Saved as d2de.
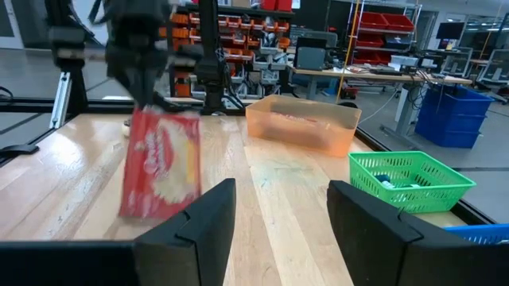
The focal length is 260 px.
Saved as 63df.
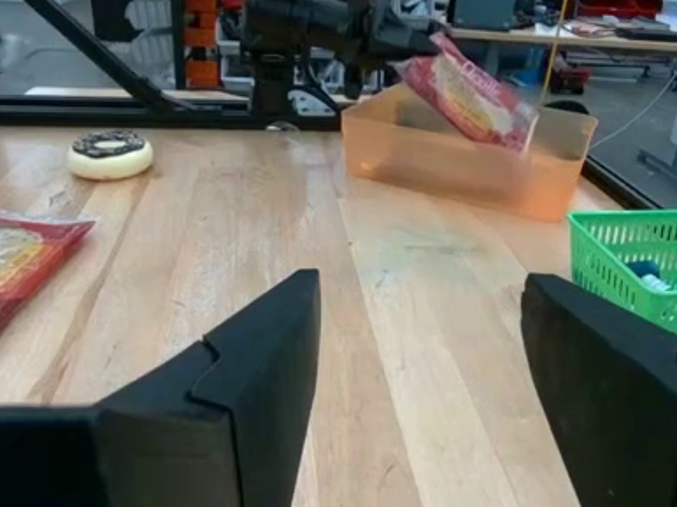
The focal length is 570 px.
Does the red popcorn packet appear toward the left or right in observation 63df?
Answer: Right.
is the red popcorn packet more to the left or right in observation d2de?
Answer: Left.
